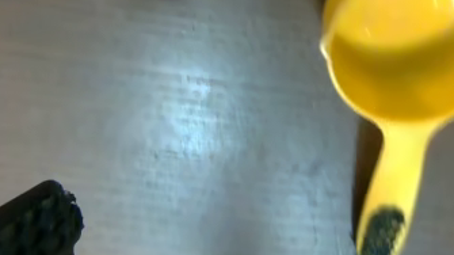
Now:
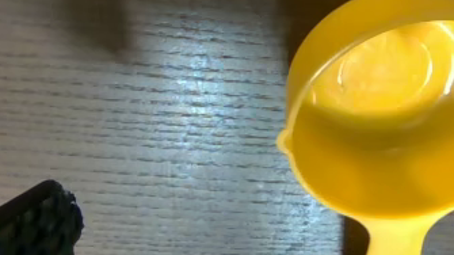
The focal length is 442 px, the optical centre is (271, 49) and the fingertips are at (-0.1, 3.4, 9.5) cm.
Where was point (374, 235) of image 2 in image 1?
[387, 135]
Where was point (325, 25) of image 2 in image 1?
out of view
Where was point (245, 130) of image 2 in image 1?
[281, 58]
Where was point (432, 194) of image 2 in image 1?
[434, 107]
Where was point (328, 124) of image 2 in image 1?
[352, 52]
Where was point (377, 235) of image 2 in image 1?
[389, 136]
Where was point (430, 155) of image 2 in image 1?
[431, 78]
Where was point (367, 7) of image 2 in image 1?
out of view
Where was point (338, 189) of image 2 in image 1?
[360, 98]
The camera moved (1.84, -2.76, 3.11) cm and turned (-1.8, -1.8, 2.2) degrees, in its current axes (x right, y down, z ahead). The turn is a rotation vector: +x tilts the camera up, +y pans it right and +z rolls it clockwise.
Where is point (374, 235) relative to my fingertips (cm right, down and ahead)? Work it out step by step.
In image 1: (387, 135)
Lens distortion: small
Corrected for the turn = (387, 135) rotated by (1.8, 1.8, -2.2) degrees = (404, 117)
Parallax in y = 117 - 235 = -118 px
Pixels from centre = 117 - 49 = 68 px
Depth = (focal length · move down - pixels from centre · move ahead) / parallax = (442 · (-2.76) - 68 · 3.11) / (-118) = (-1219.92 - 211.48) / (-118) = -1431.4 / (-118) = 12.1 cm
Right of the camera = (x - centre x) · depth / focal length = (374 - 271) · 12.1 / 442 = 2.8 cm
Down from the camera = (y - centre y) · depth / focal length = (235 - 49) · 12.1 / 442 = 5.1 cm
From the fingertips = (right, down, depth) - fingertips = (2.8, 5.1, 12.1) - (-0.1, 3.4, 9.5) = (2.9, 1.7, 2.6) cm
Would closing now pinch that exact spot? no
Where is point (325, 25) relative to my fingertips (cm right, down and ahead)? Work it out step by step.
In image 1: out of view, so can't triangulate
Estimated depth ≈ 11.1 cm
Right of the camera = (x - centre x) · depth / focal length = (325 - 271) · 11.1 / 442 = 1.4 cm
Down from the camera = (y - centre y) · depth / focal length = (25 - 49) · 11.1 / 442 = -0.6 cm
From the fingertips = (right, down, depth) - fingertips = (1.4, -0.6, 11.1) - (-0.1, 3.4, 9.5) = (1.5, -4.0, 1.6) cm
Would closing now pinch that exact spot? no
